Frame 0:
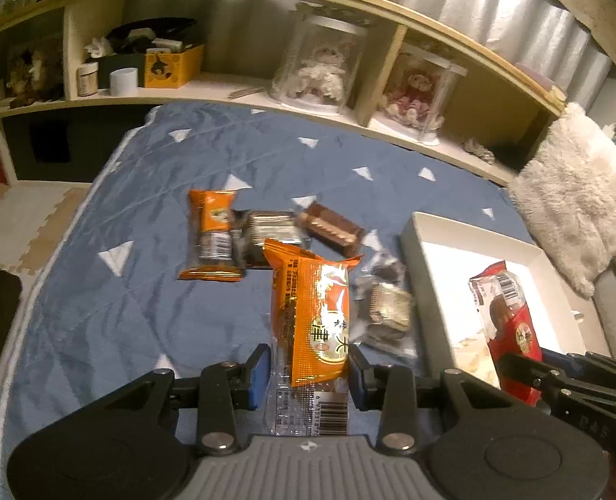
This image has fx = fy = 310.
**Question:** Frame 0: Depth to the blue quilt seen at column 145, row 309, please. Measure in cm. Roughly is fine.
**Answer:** 25 centimeters

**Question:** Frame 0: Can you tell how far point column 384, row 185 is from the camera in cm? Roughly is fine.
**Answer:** 50 centimeters

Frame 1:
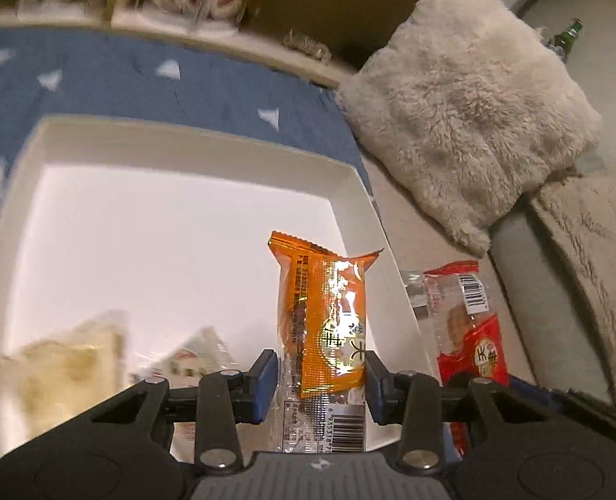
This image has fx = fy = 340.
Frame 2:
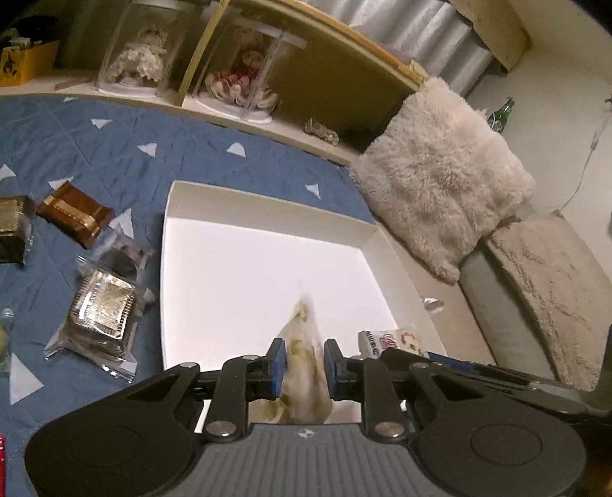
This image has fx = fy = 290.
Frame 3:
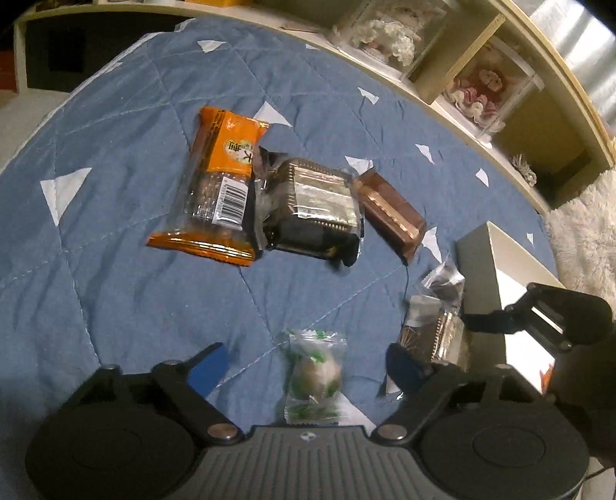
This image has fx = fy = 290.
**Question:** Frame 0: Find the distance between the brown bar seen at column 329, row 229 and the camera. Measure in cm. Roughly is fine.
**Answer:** 39 centimeters

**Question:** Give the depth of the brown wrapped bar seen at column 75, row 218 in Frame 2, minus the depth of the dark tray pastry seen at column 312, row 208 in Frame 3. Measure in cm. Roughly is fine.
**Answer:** 4 centimeters

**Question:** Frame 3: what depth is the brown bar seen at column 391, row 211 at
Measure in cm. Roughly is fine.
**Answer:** 24 centimeters

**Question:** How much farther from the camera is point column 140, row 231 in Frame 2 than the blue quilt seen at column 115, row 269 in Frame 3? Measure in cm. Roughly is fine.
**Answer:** 14 centimeters

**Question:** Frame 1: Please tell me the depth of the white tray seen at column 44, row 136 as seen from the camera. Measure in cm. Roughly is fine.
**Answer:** 22 centimeters

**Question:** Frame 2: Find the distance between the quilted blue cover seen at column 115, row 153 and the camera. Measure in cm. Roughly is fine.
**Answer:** 30 centimeters

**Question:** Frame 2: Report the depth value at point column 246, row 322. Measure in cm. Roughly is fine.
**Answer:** 28 centimeters

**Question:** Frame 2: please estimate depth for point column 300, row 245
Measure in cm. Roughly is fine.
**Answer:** 39 centimeters

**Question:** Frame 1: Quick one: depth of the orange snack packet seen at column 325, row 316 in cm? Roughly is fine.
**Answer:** 14 centimeters

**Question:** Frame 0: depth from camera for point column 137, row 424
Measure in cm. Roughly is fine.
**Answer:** 6 centimeters

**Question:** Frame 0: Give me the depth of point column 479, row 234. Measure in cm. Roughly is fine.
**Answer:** 44 centimeters

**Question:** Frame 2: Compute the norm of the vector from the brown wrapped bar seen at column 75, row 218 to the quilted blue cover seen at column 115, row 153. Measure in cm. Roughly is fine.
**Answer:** 14 centimeters

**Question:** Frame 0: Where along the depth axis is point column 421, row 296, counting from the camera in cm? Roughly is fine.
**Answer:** 35 centimeters

